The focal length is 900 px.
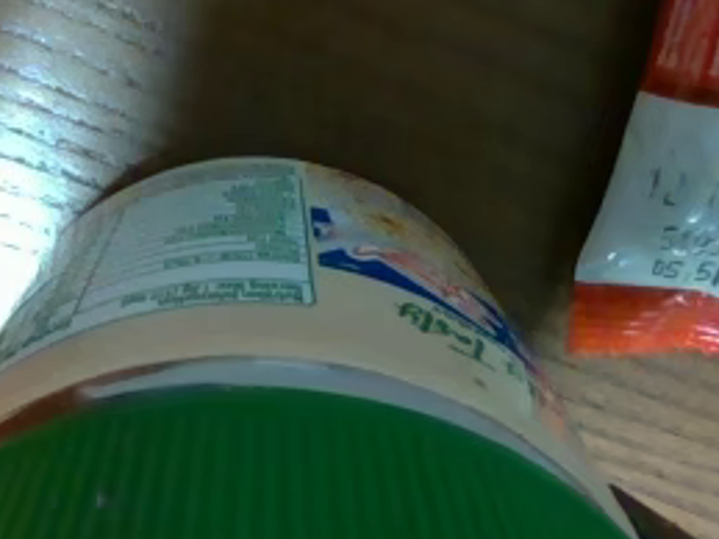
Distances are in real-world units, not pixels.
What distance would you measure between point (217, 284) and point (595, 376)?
0.232 feet

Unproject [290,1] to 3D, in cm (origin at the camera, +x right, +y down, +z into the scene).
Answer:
(-0.9, -3.3, 10.9)

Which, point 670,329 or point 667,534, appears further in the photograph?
point 670,329

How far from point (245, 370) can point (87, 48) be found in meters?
0.060

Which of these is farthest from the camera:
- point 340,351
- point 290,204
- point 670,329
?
point 670,329

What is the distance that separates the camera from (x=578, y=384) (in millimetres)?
132

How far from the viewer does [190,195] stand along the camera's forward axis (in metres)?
0.103

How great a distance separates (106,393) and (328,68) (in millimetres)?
60

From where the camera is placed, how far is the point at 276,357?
0.225 ft

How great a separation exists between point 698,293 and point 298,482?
7.5 cm

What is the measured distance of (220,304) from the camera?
7.5 cm

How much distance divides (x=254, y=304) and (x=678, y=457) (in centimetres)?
8.6

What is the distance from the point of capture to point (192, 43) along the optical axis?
0.358 feet

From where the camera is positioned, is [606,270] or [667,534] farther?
[606,270]

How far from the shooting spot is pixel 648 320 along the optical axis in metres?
0.120

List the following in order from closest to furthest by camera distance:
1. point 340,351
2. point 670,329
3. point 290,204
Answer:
point 340,351
point 290,204
point 670,329

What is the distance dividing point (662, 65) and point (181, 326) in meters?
0.067

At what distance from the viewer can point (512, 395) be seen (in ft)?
0.254

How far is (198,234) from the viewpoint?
0.090m

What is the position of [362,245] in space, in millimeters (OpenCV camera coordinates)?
(0, -2, 92)

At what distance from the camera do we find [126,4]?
0.349 ft

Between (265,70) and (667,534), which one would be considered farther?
(265,70)

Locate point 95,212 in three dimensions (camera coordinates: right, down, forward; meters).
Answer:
(-0.034, -0.007, 0.112)
